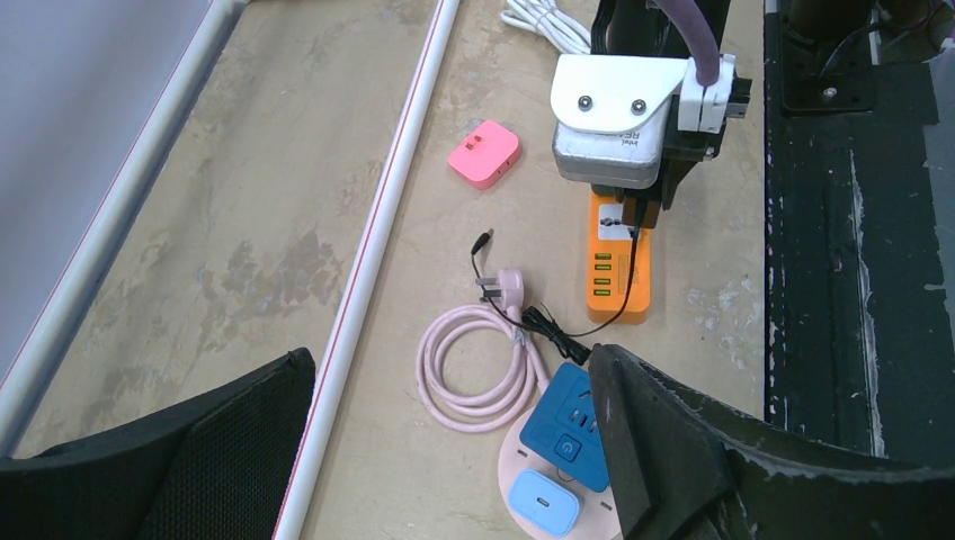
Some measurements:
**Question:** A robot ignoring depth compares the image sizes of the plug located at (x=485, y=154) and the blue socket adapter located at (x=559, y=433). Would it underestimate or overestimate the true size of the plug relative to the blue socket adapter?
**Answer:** underestimate

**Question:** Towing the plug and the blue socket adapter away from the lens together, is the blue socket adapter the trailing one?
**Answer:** yes

